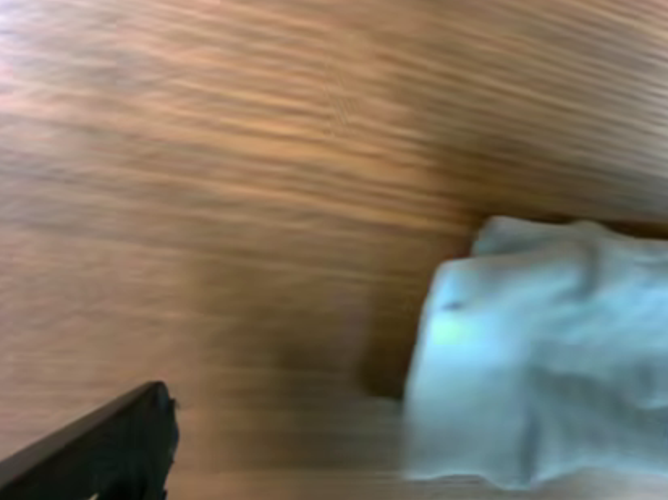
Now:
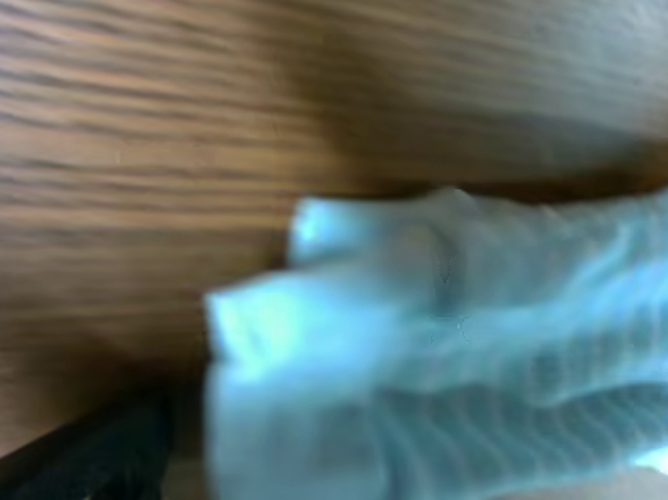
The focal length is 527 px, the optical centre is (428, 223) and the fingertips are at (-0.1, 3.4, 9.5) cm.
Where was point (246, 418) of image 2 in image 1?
[439, 364]
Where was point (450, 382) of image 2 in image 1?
[572, 369]
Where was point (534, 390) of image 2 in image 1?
[636, 393]
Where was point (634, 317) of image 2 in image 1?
out of view
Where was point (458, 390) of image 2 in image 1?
[577, 377]
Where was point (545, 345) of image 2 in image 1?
[647, 355]
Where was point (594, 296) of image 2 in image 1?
out of view
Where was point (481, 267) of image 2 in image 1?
[611, 276]
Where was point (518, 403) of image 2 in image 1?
[623, 401]
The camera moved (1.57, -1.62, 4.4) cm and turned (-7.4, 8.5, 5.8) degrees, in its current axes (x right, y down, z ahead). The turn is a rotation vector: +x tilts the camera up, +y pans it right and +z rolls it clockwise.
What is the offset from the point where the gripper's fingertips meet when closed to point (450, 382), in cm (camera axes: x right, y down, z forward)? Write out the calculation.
In image 1: (572, 369)
Lens distortion: small
With the camera's turn undone = (572, 369) rotated by (7.4, -8.5, -5.8) degrees = (498, 284)
Disparity in y = 284 - 382 = -98 px
Pixels from centre = 284 - 223 = 61 px
Depth = (focal length · move down - pixels from centre · move ahead) / disparity = (527 · (-1.62) - 61 · 4.4) / (-98) = (-853.74 - 268.4) / (-98) = -1122.14 / (-98) = 11.5 cm
Right of the camera = (x - centre x) · depth / focal length = (450 - 428) · 11.5 / 527 = 0.5 cm
Down from the camera = (y - centre y) · depth / focal length = (382 - 223) · 11.5 / 527 = 3.5 cm
Offset = (right, down, depth) - fingertips = (0.5, 3.5, 11.5) - (-0.1, 3.4, 9.5) = (0.6, 0.1, 2.0) cm
Between the fingers? no
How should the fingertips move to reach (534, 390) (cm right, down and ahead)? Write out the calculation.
In image 1: (636, 393)
Lens distortion: small
With the camera's turn undone = (636, 393) rotated by (7.4, -8.5, -5.8) degrees = (557, 298)
Disparity in y = 298 - 390 = -92 px
Pixels from centre = 298 - 223 = 75 px
Depth = (focal length · move down - pixels from centre · move ahead) / disparity = (527 · (-1.62) - 75 · 4.4) / (-92) = (-853.74 - 330) / (-92) = -1183.74 / (-92) = 12.9 cm
Right of the camera = (x - centre x) · depth / focal length = (534 - 428) · 12.9 / 527 = 2.6 cm
Down from the camera = (y - centre y) · depth / focal length = (390 - 223) · 12.9 / 527 = 4.1 cm
Offset = (right, down, depth) - fingertips = (2.6, 4.1, 12.9) - (-0.1, 3.4, 9.5) = (2.7, 0.7, 3.4) cm
Between the fingers? no
